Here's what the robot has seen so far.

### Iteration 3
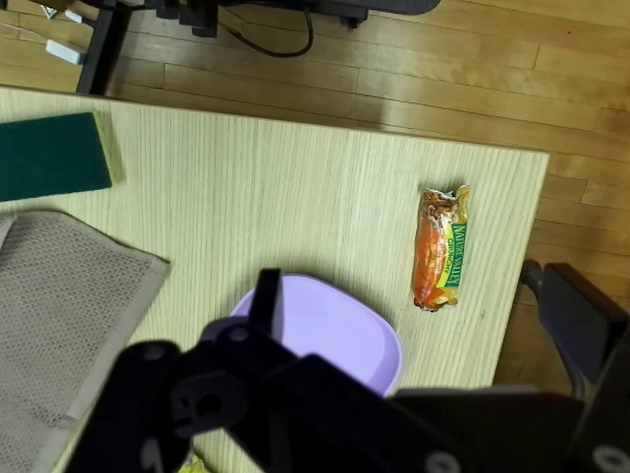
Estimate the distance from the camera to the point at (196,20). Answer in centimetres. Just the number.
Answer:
40.7
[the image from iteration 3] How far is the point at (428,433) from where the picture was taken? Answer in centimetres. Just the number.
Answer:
7.5

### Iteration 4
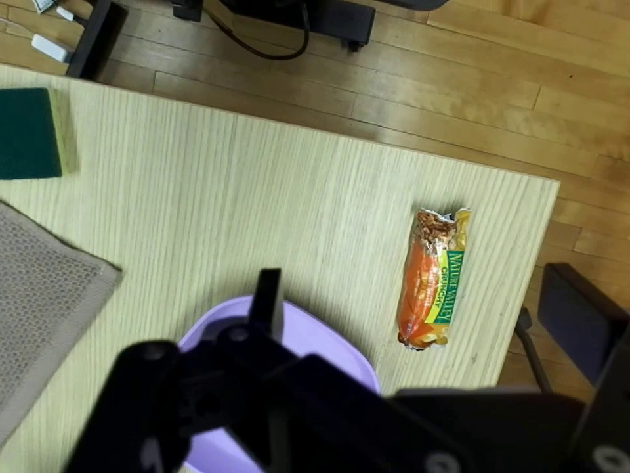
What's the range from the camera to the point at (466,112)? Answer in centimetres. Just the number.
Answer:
108.6
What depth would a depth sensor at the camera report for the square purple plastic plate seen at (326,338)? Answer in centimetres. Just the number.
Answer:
43.8
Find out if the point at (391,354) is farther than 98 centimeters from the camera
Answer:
Nope.

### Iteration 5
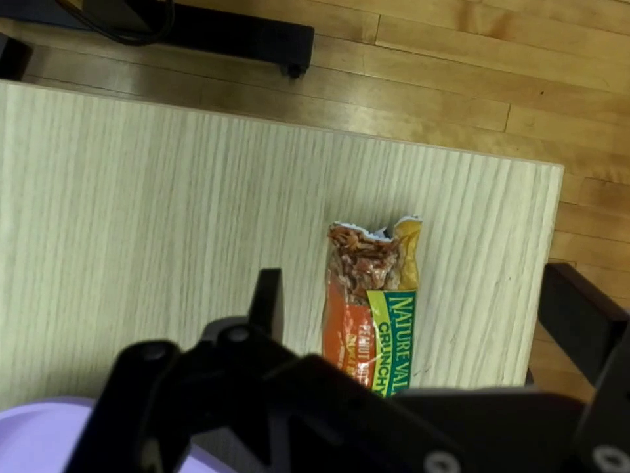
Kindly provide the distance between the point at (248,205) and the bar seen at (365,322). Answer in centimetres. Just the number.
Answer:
8.1
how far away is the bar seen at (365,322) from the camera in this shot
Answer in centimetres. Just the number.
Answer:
22.3
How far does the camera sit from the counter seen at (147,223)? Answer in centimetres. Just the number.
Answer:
24.0

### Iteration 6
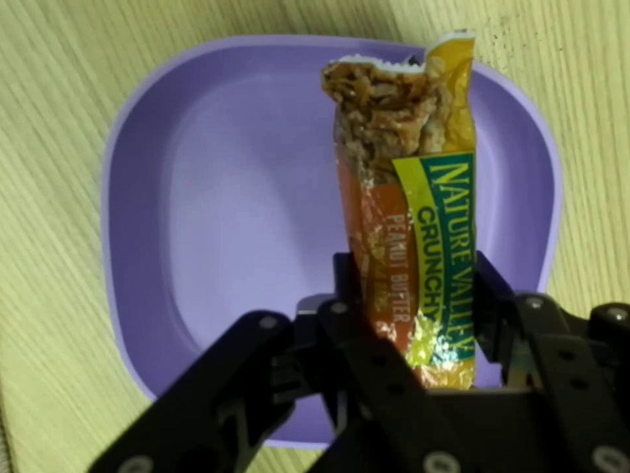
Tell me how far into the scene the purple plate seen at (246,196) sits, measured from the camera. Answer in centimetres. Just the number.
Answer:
21.8
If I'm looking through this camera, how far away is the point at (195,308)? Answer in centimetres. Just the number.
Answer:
23.7
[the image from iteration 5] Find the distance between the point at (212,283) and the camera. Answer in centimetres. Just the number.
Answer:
24.5
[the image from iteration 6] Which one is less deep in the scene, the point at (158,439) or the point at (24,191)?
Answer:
point at (158,439)
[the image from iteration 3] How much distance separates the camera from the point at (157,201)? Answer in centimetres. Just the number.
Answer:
46.9
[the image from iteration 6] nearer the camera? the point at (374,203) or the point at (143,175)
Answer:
point at (374,203)
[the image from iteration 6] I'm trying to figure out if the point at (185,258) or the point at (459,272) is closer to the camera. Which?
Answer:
point at (459,272)
